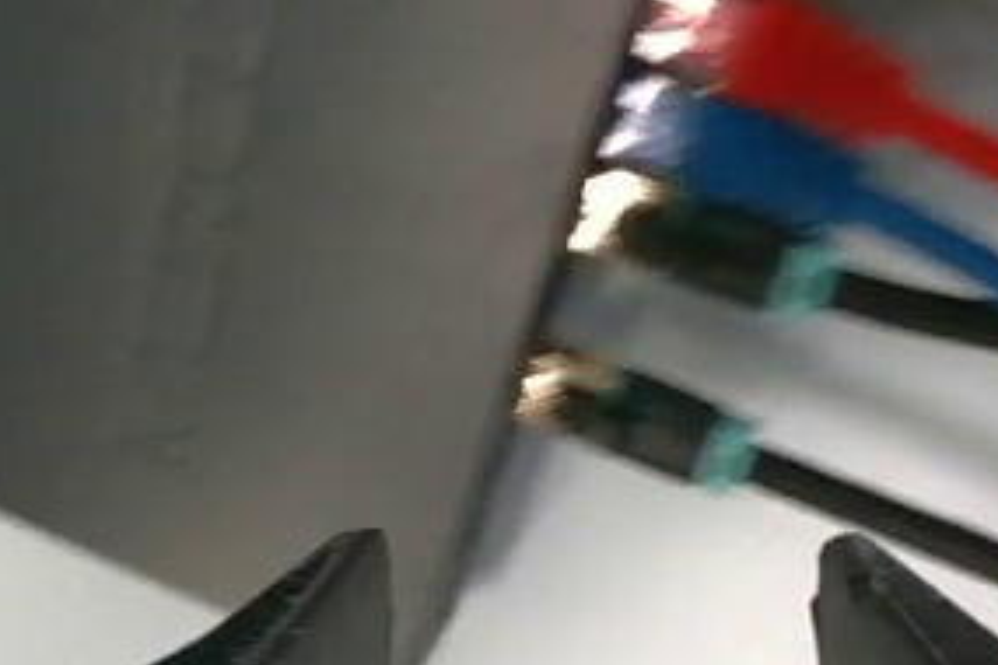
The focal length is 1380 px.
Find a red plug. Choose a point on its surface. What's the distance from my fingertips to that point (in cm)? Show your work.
Where the fingertips would meet: pixel (600, 553), depth ≈ 14.9 cm
Red plug: pixel (772, 47), depth ≈ 17.2 cm
Forward = object depth − fingertip depth = 17.2 − 14.9 = 2.3 cm
Right of the fingertips ≈ 2.1 cm
Down from the fingertips ≈ -6.1 cm
Distance = √(forward² + right² + down²) = √(2.3² + 2.1² + (-6.1)²) = 6.8 cm
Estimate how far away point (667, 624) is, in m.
0.236
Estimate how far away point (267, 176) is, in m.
0.192
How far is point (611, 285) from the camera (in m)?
0.208
